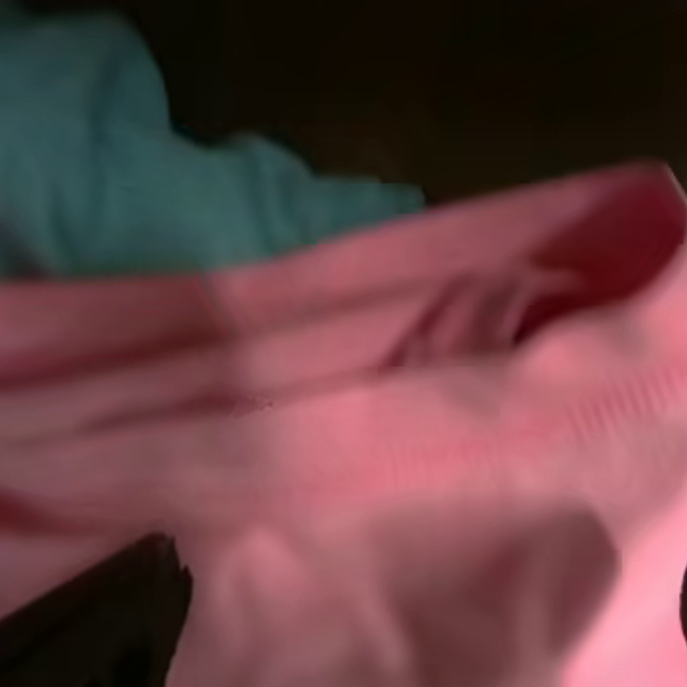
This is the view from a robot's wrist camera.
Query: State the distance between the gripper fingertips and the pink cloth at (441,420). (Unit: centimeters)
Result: Looks like 3.9 cm.
